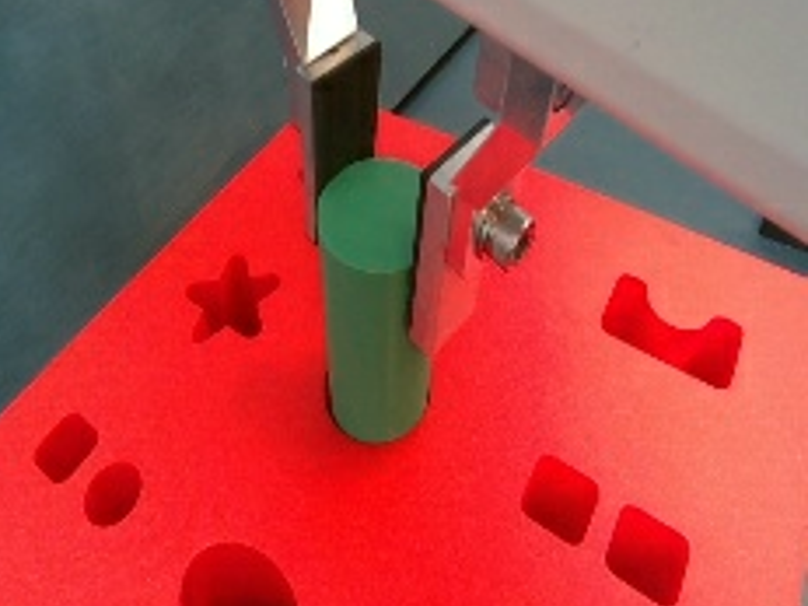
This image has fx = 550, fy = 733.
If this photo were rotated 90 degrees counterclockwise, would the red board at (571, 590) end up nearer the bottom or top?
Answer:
Top.
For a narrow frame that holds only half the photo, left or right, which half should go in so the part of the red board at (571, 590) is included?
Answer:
Right.
